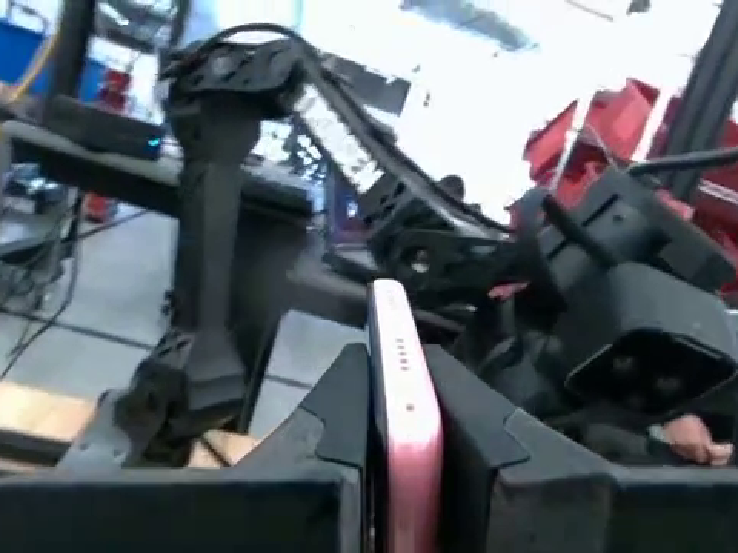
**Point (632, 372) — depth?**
approximately 18.9 cm

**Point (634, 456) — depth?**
approximately 19.6 cm

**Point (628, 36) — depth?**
approximately 353.2 cm

